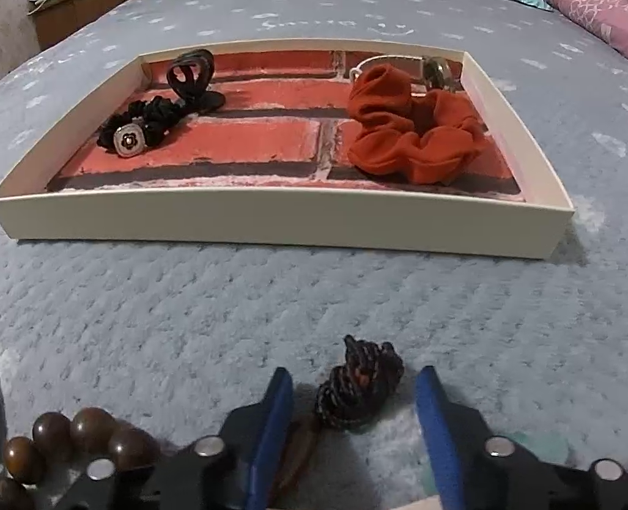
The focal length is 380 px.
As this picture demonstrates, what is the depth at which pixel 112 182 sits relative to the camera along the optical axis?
221 mm

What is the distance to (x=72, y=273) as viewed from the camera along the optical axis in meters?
0.172

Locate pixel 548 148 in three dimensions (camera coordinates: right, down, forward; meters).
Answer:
(0.179, -0.086, 0.243)

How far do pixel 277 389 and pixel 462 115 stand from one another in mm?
183

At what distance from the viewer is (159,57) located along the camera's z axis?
32.6 cm

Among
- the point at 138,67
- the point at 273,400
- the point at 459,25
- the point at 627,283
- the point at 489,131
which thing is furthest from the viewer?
the point at 459,25

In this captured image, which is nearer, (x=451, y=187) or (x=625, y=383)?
(x=625, y=383)

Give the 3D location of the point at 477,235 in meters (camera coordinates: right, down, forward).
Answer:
(0.073, -0.010, 0.158)

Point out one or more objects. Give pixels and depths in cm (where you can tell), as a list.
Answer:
- wooden bead bracelet (46, 450)
- black scrunchie (150, 118): 24.3 cm
- red scrunchie (413, 133): 19.1 cm
- cream tray (279, 224): 16.5 cm
- dark braided cord (358, 383)

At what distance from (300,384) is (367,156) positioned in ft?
0.409

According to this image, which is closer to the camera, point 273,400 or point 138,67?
point 273,400

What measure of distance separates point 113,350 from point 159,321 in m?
0.025

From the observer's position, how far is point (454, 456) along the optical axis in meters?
0.070

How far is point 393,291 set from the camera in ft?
0.514

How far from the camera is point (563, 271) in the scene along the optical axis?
0.161 meters

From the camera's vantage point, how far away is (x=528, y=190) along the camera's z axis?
0.615ft

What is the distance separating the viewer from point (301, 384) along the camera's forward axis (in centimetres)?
13.1

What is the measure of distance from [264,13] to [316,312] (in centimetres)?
66.7
